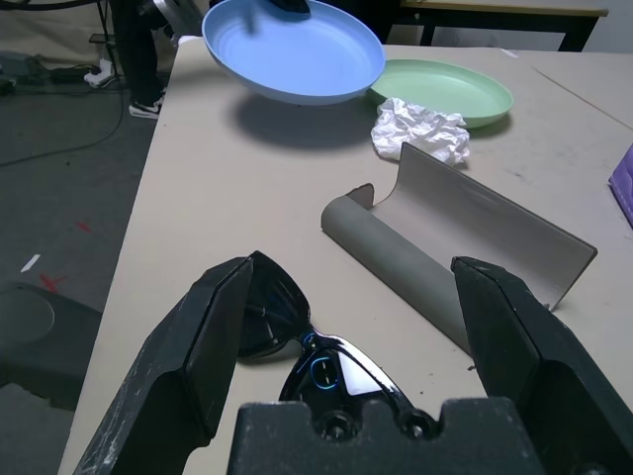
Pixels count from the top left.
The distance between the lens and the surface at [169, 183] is 0.32 metres.
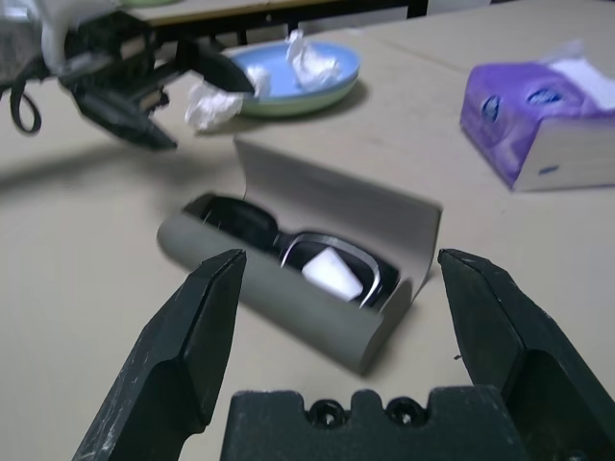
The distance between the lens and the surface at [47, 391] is 0.18 metres.
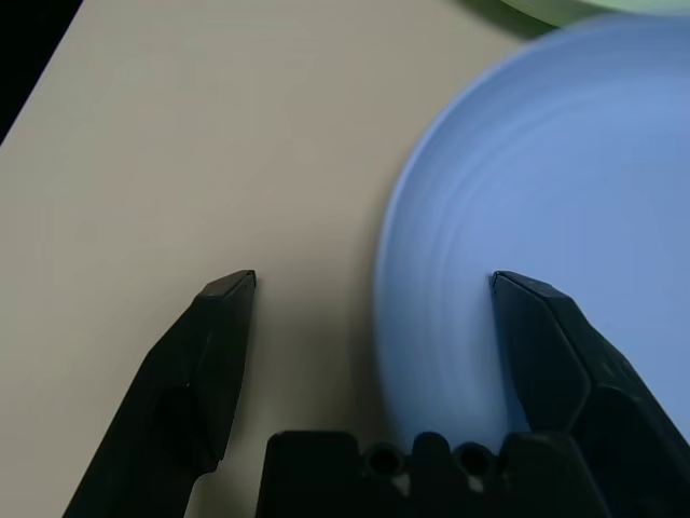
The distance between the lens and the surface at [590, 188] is 0.14 metres.
